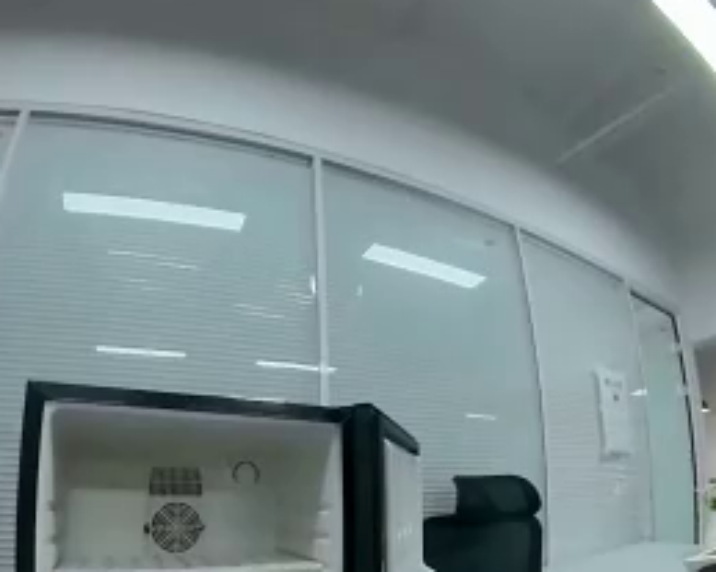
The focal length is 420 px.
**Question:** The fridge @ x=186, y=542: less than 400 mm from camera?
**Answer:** nope

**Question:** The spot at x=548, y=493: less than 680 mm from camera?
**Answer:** nope

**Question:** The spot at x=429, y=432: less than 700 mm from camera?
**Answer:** nope

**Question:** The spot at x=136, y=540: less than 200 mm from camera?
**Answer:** nope

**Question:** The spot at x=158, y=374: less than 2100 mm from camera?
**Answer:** yep

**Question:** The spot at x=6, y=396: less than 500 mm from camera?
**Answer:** nope

